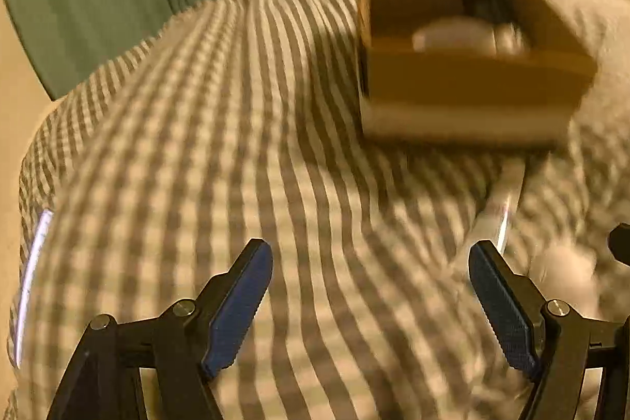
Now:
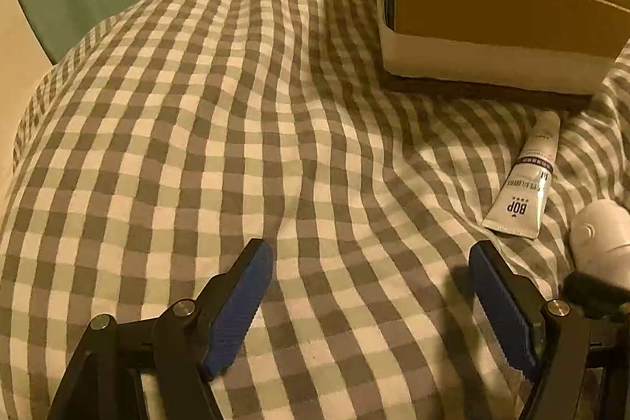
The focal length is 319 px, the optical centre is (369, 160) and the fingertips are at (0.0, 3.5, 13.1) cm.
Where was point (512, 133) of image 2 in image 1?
[477, 186]
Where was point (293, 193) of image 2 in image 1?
[286, 248]
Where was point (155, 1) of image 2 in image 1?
[156, 69]
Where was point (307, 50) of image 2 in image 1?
[293, 116]
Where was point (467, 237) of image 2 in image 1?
[432, 285]
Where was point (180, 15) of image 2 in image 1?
[178, 84]
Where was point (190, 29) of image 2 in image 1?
[188, 100]
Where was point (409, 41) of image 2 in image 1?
[383, 110]
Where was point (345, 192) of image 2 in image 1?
[329, 246]
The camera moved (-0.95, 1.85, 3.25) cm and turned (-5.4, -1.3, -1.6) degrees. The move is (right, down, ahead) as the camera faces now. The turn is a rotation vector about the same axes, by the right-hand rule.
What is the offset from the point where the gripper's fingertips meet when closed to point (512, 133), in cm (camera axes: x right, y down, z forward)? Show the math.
In image 1: (477, 186)
Lens distortion: too large to triangulate
Estimated depth ≈ 21.2 cm
Right of the camera ≈ 10.2 cm
Down from the camera ≈ -1.9 cm
From the fingertips = (right, down, depth) - fingertips = (10.2, -1.9, 21.2) - (0.0, 3.5, 13.1) = (10.2, -5.4, 8.1) cm
Between the fingers? no
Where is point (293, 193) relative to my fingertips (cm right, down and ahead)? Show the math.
In image 1: (286, 248)
Lens distortion: too large to triangulate
Estimated depth ≈ 14.1 cm
Right of the camera = (x - centre x) × depth / focal length = (293 - 369) × 14.1 / 319 = -3.4 cm
Down from the camera = (y - centre y) × depth / focal length = (193 - 160) × 14.1 / 319 = 1.5 cm
From the fingertips = (right, down, depth) - fingertips = (-3.4, 1.5, 14.1) - (0.0, 3.5, 13.1) = (-3.4, -2.0, 1.0) cm
Between the fingers? no
